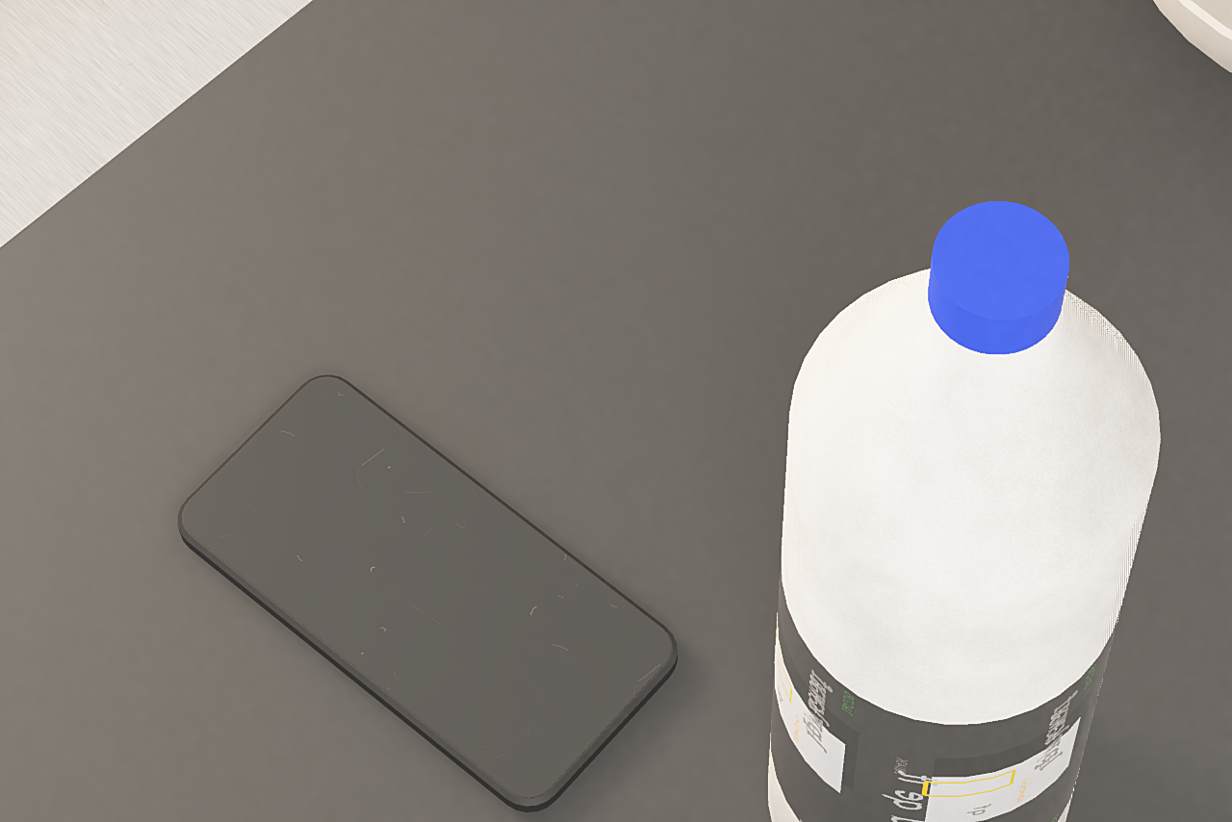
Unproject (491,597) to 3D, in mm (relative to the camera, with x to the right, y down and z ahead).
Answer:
(-37, 56, 1090)

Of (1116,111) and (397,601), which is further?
(1116,111)

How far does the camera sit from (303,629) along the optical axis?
1086mm

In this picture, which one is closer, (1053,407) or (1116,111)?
(1053,407)

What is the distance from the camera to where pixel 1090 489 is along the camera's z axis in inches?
32.87

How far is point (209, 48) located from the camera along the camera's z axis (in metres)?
1.94

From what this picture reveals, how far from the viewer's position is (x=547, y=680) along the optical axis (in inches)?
42.40

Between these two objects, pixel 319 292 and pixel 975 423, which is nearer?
pixel 975 423

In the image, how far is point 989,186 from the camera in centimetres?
116.4

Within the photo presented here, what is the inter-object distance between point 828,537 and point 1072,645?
0.245 ft

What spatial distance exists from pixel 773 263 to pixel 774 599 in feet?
0.39

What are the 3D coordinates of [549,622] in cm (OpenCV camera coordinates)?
(-2.0, 6.3, 108.6)

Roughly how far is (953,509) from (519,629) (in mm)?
280

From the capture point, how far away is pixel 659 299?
1146 mm

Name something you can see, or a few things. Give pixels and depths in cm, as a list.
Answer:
- phone (428, 592): 109.1 cm

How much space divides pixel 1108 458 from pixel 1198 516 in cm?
28.0

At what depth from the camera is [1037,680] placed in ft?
2.94

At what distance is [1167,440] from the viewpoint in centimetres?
112.0
